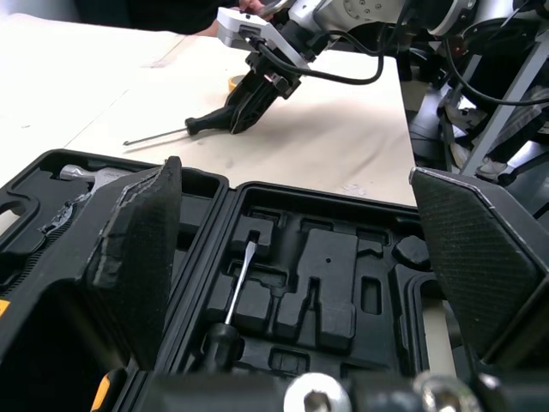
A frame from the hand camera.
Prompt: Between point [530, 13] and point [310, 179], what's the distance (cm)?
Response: 24.6 cm

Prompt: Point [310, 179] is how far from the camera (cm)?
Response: 36.2 cm

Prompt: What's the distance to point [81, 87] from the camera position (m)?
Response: 0.484 m

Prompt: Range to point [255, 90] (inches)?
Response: 15.0 in

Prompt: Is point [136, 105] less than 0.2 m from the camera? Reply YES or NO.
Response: NO

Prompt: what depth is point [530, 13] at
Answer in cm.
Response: 29.7 cm

